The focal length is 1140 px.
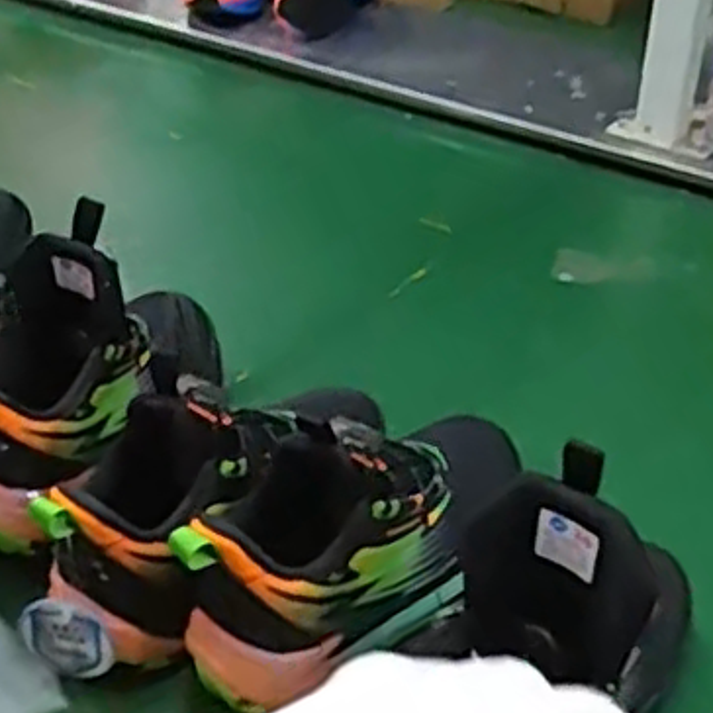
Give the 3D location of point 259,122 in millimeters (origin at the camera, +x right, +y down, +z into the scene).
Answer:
(-103, -249, 1204)

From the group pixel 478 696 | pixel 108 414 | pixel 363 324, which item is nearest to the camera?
pixel 478 696

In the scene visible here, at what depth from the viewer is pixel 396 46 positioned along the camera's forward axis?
49.27 inches

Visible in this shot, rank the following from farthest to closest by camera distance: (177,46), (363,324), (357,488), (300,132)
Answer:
(177,46) > (300,132) > (363,324) > (357,488)

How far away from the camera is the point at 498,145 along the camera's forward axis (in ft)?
3.796

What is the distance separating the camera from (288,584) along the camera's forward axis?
21.17 inches

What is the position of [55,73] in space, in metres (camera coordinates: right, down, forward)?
(-0.362, -0.341, 1.353)

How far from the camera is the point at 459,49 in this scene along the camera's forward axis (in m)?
1.249

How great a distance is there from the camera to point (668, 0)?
3.359ft

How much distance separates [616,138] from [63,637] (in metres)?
0.754

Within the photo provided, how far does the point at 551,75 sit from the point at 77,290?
2.398ft

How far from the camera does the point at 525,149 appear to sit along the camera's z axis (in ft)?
3.754

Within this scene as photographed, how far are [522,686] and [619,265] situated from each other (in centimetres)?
66.4

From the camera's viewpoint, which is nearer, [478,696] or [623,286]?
[478,696]

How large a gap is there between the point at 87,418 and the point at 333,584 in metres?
0.189

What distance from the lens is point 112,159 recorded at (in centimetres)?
119.5

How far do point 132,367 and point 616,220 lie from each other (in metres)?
0.519

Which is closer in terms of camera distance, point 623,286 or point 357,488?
point 357,488

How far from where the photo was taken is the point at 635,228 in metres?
1.025

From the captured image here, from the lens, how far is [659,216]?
3.442 ft

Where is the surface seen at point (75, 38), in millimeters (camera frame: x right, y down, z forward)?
(-361, -409, 1443)

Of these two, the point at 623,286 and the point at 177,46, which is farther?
the point at 177,46

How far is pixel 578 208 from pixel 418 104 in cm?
23.8
